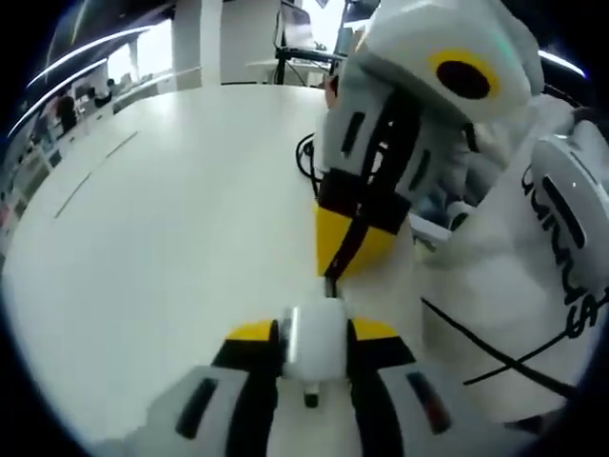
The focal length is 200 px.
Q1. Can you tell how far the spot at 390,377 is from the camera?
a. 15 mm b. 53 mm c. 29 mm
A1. b.

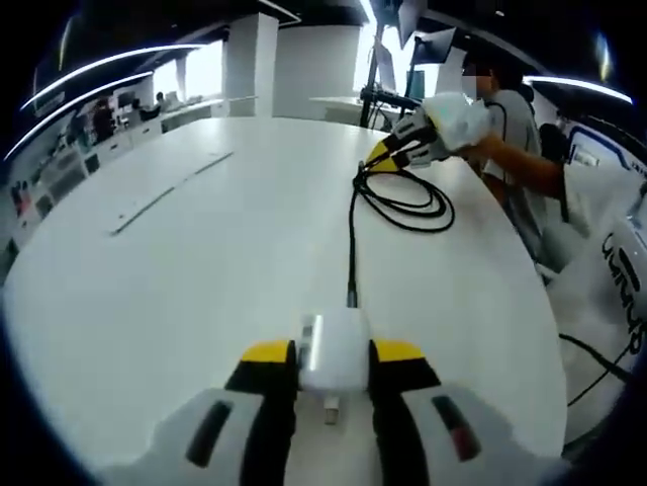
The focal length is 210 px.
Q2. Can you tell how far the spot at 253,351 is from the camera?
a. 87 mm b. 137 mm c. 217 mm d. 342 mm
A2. a.

